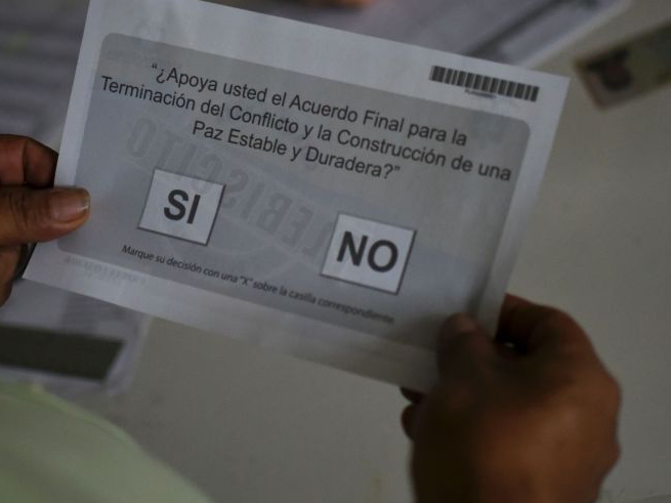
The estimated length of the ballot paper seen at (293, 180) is 188 mm.
